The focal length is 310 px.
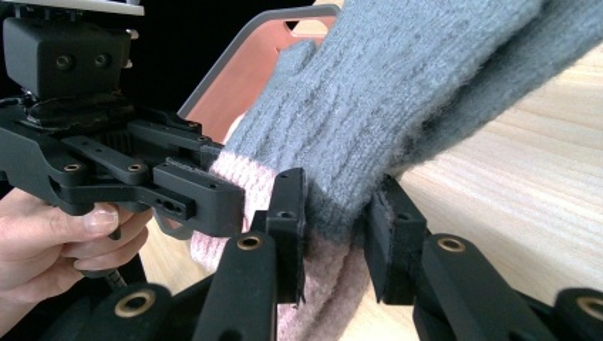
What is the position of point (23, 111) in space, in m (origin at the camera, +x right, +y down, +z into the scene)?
(-0.140, -0.030, 0.155)

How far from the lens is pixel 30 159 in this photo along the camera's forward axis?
139 millimetres

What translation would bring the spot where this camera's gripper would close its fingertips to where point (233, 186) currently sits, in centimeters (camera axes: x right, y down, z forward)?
(-3.8, -0.2, 2.1)

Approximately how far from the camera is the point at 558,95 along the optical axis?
8.57 inches

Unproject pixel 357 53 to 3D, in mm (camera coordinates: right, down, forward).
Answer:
(20, -41, 106)

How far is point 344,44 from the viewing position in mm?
113

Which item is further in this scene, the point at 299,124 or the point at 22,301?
the point at 22,301

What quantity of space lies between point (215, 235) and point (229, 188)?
2.2cm

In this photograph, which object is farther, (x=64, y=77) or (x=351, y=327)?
(x=351, y=327)

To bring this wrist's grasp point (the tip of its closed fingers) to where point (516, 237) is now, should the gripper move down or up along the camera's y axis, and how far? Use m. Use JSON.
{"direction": "down", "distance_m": 0.034}

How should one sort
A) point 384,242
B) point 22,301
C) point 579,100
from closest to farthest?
1. point 384,242
2. point 22,301
3. point 579,100

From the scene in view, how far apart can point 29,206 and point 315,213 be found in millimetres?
166

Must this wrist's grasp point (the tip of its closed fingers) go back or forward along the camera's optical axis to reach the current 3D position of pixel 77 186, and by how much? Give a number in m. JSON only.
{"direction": "forward", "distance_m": 0.020}

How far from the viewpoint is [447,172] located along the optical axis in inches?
9.49

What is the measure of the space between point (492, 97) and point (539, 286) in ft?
0.489

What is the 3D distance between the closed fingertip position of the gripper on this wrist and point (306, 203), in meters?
0.017

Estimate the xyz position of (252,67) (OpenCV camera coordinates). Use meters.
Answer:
(-0.067, -0.146, 0.431)

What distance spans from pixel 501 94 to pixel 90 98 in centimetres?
19.5

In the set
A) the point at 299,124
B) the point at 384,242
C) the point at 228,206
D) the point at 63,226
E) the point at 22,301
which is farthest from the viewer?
the point at 22,301

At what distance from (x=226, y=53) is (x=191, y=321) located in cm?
40.4

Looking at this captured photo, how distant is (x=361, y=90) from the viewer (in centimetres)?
9.7

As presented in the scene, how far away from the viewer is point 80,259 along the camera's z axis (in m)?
0.188

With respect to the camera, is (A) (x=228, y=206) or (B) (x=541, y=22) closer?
(B) (x=541, y=22)

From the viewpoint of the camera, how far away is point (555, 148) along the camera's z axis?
20.3 cm

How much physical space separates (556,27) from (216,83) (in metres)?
0.386

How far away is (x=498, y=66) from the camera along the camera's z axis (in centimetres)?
8.6

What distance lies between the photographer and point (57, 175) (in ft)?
0.432
